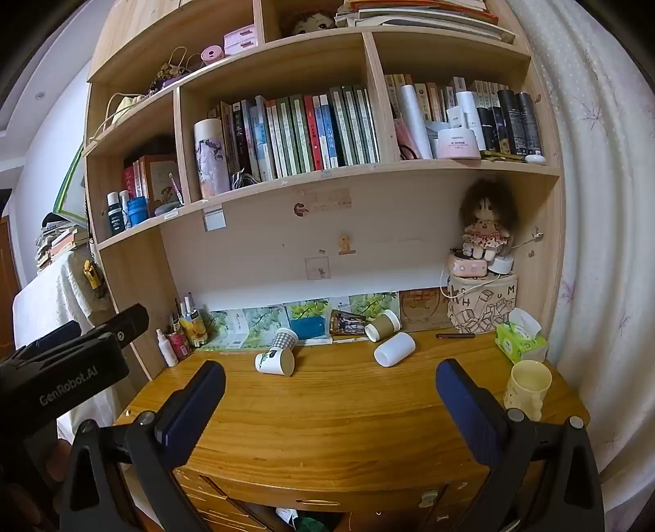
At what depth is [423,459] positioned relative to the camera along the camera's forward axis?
0.334 m

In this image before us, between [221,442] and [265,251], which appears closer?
[221,442]

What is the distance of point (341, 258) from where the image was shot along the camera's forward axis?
0.738 m

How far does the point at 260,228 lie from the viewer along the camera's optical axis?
72.4cm

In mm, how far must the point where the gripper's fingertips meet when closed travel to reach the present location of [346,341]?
616

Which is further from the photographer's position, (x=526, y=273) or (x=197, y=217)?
(x=197, y=217)

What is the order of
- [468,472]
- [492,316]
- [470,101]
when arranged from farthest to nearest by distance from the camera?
1. [492,316]
2. [470,101]
3. [468,472]

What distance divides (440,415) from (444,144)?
1.633ft

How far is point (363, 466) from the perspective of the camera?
1.136 feet

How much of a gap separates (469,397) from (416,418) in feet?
1.384

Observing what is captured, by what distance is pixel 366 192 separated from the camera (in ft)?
2.174

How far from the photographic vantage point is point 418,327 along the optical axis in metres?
0.729

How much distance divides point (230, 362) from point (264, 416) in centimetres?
27.1

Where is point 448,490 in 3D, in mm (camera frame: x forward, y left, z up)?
(292, -199, -345)

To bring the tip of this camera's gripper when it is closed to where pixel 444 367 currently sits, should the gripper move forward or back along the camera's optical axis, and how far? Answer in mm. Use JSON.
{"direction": "back", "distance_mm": 29}

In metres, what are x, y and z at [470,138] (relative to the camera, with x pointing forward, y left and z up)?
(0.324, -0.234, 0.252)

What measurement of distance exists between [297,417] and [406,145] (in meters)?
0.564

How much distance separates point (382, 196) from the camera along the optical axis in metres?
0.662

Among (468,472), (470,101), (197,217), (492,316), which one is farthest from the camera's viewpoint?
(197,217)

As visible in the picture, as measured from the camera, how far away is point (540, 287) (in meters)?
0.468

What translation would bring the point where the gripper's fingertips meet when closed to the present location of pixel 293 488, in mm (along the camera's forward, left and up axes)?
(189, 64, -293)

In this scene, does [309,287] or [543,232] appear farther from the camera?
[309,287]

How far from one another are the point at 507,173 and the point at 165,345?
1.161 m

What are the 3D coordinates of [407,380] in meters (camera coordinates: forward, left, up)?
(0.533, -0.173, -0.211)

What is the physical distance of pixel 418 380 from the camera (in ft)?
1.723

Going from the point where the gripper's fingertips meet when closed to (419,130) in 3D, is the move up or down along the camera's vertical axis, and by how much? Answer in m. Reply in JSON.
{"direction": "up", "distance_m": 0.326}

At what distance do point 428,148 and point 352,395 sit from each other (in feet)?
1.723
